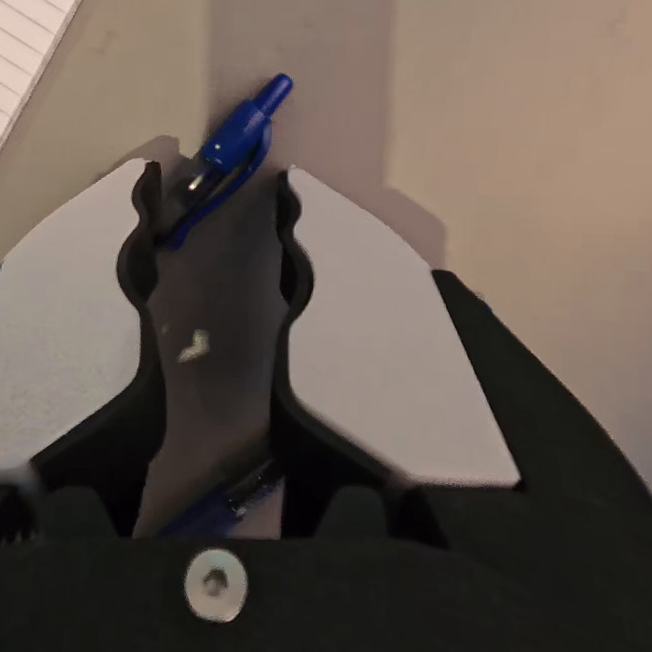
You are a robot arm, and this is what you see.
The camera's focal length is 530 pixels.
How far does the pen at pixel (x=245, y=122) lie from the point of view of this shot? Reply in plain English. Roughly 0.125 m from the viewpoint.
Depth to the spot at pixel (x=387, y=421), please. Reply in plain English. Looks like 0.074 m.
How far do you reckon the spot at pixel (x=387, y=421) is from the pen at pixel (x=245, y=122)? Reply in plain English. I'd say 0.085 m.
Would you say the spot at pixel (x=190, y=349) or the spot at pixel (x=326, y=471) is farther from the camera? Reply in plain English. I'd go with the spot at pixel (x=190, y=349).
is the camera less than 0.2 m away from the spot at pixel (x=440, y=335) yes
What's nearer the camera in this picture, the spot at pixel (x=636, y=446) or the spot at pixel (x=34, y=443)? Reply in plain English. The spot at pixel (x=34, y=443) is closest.
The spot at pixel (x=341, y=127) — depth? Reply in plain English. Close to 0.138 m.
